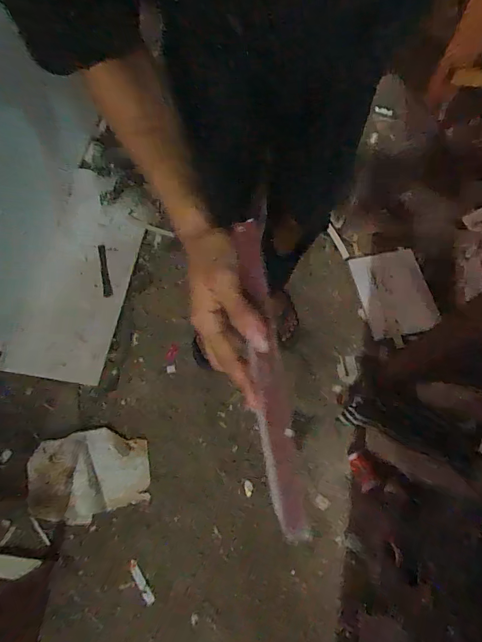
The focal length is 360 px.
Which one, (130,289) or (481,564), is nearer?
(481,564)

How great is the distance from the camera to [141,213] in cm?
133.3

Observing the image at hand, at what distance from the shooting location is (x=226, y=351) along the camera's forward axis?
0.295 metres

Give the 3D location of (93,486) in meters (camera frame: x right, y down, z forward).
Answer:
(-0.376, 0.423, 0.917)

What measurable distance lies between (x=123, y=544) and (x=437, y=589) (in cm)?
71.6

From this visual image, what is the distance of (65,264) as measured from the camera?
1069mm

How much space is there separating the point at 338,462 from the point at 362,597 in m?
0.296

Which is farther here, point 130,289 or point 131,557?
point 130,289

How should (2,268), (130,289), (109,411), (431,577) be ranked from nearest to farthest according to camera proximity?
(2,268), (431,577), (109,411), (130,289)

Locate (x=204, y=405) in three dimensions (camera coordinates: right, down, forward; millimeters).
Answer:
(-103, 241, 1024)

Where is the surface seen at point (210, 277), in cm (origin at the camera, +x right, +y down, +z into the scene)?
(-2.4, -3.4, 27.7)

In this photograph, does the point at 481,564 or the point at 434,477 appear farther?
the point at 434,477

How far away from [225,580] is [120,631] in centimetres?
24.7

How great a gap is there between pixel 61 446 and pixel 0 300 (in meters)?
0.416

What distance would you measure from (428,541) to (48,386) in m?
1.015

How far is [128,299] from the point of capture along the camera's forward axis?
1106 mm

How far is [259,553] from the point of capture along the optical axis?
0.902 m

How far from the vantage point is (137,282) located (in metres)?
1.130

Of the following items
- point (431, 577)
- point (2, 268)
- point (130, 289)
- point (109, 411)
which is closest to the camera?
point (2, 268)

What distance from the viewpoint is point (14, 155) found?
823 millimetres

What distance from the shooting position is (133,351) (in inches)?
41.53

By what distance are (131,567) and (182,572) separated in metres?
0.118

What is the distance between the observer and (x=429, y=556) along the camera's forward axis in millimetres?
825
